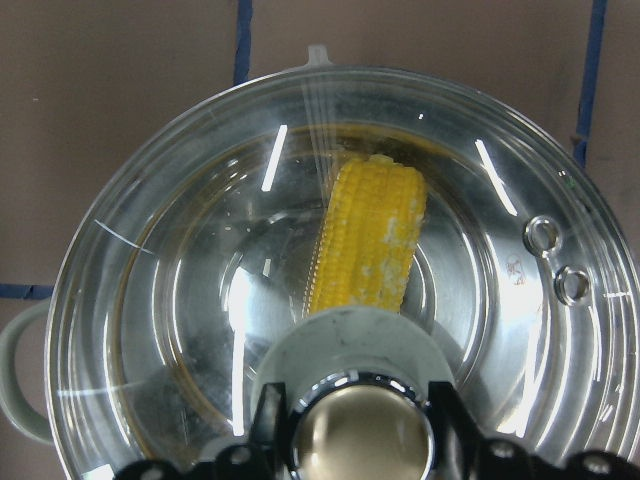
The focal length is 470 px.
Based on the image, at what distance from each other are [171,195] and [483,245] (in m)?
0.17

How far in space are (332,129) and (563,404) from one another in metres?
0.17

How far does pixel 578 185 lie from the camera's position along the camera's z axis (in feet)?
0.62

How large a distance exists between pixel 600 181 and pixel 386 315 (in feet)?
0.84

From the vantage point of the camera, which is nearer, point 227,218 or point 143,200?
point 143,200

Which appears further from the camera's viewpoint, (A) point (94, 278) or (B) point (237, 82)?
(B) point (237, 82)

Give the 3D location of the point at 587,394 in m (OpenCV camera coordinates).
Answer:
(0.120, 0.070, 0.210)

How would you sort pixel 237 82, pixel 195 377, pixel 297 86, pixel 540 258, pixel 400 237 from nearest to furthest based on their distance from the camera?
pixel 297 86, pixel 540 258, pixel 400 237, pixel 195 377, pixel 237 82

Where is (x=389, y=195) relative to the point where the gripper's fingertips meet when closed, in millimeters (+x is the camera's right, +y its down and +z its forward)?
(22, -80, 71)

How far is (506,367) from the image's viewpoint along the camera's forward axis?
25.5 centimetres

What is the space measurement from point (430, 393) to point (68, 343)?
0.15 m

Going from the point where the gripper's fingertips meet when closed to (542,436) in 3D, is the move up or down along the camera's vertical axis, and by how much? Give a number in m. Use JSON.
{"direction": "down", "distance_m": 0.035}

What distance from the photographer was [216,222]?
0.837ft

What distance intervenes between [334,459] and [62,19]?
1.041ft

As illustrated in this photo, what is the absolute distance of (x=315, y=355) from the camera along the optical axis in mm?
152

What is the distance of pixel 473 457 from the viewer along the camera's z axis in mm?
111

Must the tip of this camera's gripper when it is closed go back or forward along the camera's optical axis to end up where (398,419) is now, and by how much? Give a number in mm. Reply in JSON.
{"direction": "back", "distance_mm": 28}

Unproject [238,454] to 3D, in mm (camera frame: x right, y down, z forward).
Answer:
(-20, 51, 111)

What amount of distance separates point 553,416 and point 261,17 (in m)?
0.29

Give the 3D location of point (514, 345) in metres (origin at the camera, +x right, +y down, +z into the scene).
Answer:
(0.104, 0.057, 0.250)

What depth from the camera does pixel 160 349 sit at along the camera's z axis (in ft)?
0.78

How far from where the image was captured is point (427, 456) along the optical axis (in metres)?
0.13

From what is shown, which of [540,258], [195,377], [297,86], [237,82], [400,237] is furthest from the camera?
[237,82]

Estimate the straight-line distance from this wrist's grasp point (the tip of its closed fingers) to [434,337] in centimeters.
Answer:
14.6

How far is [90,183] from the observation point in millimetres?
313

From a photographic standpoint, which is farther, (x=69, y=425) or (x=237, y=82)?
(x=237, y=82)

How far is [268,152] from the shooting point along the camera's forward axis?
0.22 m
